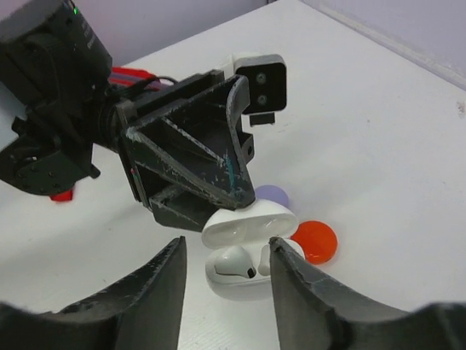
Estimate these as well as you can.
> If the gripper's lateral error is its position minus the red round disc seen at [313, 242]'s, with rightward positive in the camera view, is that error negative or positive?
Negative.
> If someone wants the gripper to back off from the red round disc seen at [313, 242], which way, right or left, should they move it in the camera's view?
Left.
